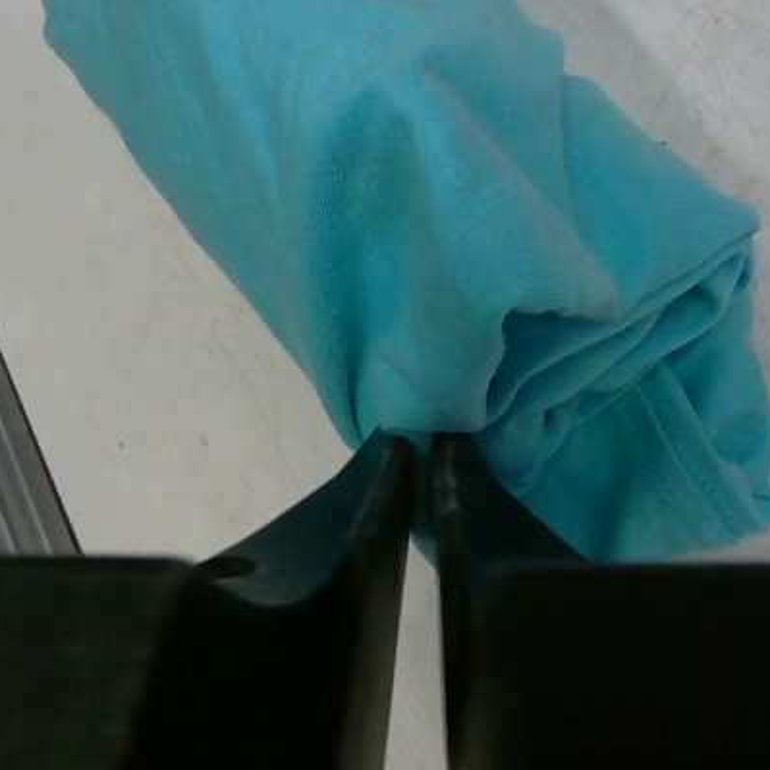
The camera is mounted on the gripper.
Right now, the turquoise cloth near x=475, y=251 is 49 millimetres from the gripper tips.
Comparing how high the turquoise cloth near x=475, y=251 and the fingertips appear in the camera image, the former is higher.
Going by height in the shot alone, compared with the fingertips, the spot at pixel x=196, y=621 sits lower.
